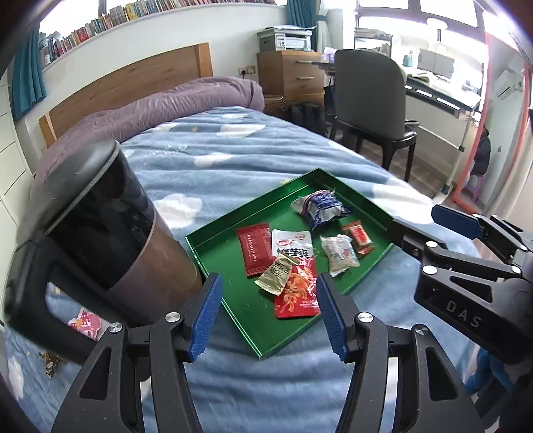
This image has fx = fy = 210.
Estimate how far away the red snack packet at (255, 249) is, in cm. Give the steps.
Real span ≈ 4.4 cm
Edge pixels: (242, 252), (270, 246)
Span in the image = sqrt((270 - 242)^2 + (252 - 246)^2) = 29 px
Distance from the camera = focal length * real span / span in the image = 210 * 4.4 / 29 = 31.9 cm
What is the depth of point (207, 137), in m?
0.659
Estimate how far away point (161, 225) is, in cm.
17.9
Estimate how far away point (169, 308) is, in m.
0.186
